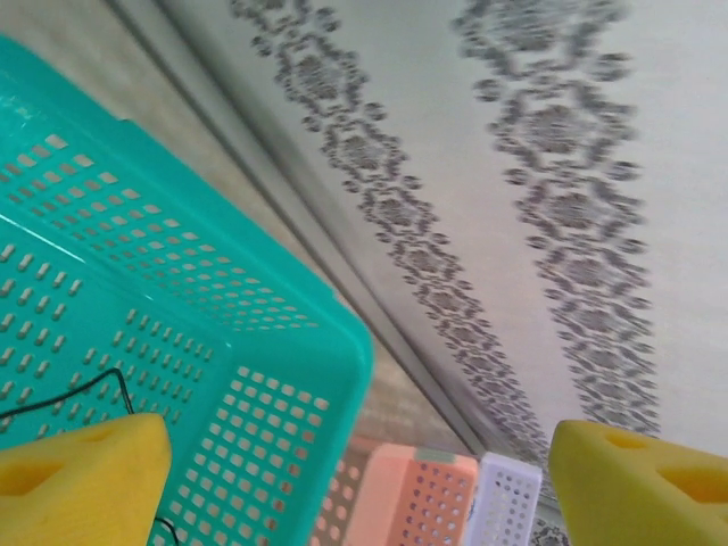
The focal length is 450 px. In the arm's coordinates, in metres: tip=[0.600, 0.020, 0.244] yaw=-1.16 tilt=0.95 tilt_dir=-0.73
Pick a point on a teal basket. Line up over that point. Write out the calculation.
Teal basket: pixel (134, 272)
Going straight down, the gripper lands at: (26, 313)
Gap right in the image ≈ 0.050 m
Gap up in the image ≈ 0.019 m
Image right, in the arm's axes = (cos(yaw), sin(yaw)) = (cos(-1.16), sin(-1.16)) = (0.399, -0.917)
Image up, in the arm's axes = (-sin(yaw), cos(yaw)) = (0.917, 0.399)
Move = gap right * image right + gap up * image up = 0.050 * (0.399, -0.917) + 0.019 * (0.917, 0.399) = (0.037, -0.038) m
Goal = tip + move = (0.600, 0.020) + (0.037, -0.038) = (0.637, -0.018) m
Distance to move = sqrt(0.037^2 + (-0.038)^2) = 0.053 m
Lined up before the move (within 0.02 m)? 0.053 >= 0.02, so no
